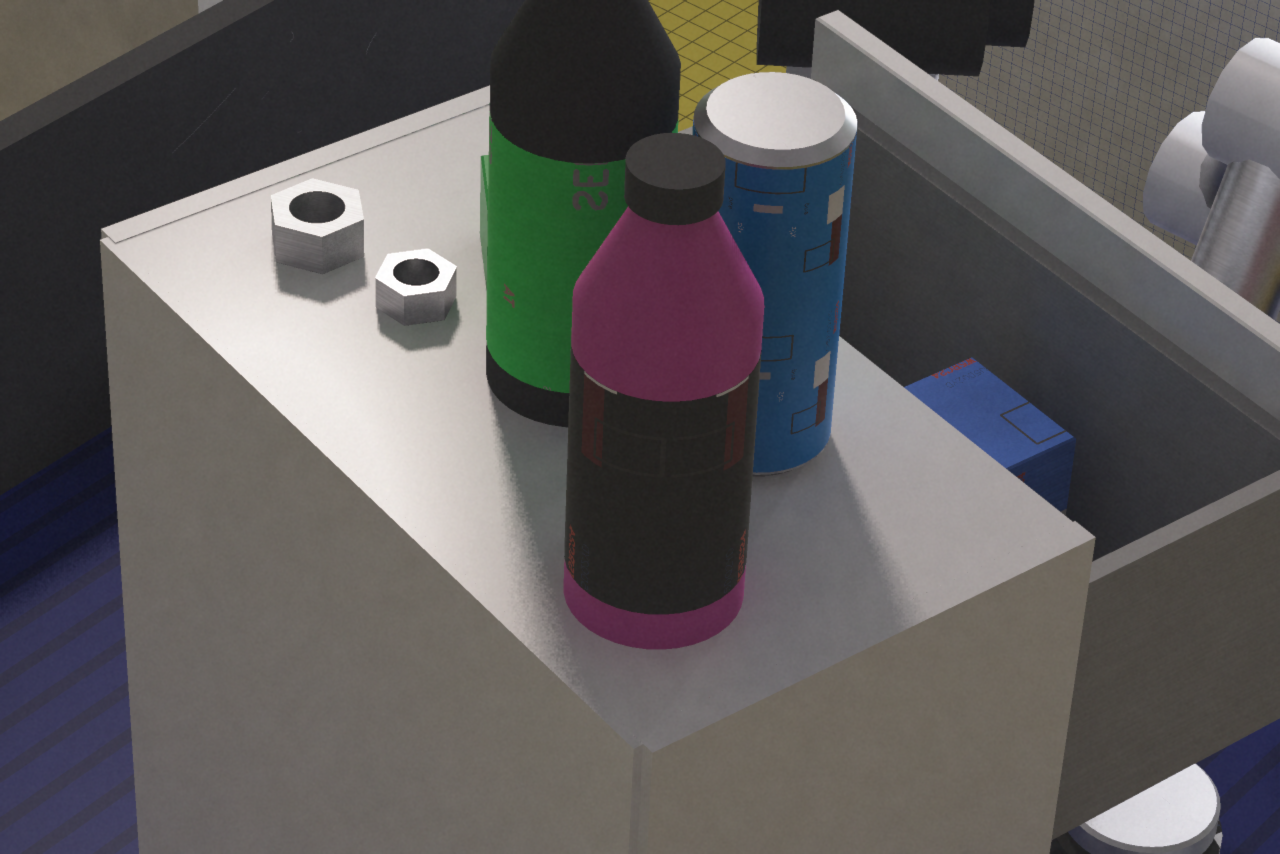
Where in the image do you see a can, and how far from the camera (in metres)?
[788,243], 1.217 metres

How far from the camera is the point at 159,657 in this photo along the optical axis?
147.3 centimetres

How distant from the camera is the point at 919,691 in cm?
124.7

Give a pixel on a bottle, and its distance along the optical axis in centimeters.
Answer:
(662,408), 115.0 centimeters

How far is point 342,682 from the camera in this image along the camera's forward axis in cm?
133.8

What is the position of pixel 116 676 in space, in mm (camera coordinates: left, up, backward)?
(270, -128, -1942)

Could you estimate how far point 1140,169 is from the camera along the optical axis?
249.6 centimetres

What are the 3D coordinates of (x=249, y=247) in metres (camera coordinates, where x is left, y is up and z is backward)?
(0.142, 0.065, -1.375)

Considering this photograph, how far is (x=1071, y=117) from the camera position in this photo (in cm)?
251.5

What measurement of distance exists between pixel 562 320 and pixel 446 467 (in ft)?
0.21

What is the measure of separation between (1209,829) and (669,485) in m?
0.64

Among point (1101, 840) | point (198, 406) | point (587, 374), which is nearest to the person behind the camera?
point (587, 374)

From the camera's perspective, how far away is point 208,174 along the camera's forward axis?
6.805 feet

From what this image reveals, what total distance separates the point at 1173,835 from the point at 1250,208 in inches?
11.53

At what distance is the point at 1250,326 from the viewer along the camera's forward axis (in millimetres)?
1381

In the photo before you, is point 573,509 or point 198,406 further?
point 198,406

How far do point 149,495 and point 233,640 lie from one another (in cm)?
6.6

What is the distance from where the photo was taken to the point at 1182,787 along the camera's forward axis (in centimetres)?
175.1

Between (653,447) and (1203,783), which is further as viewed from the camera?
(1203,783)
